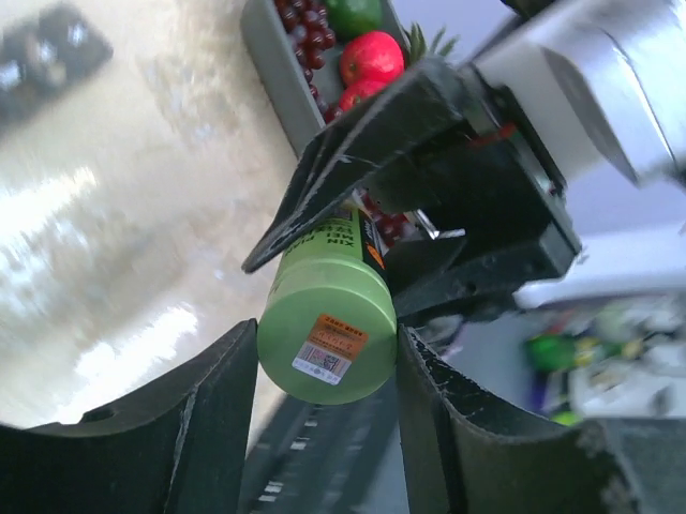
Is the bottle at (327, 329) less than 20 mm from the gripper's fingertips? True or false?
true
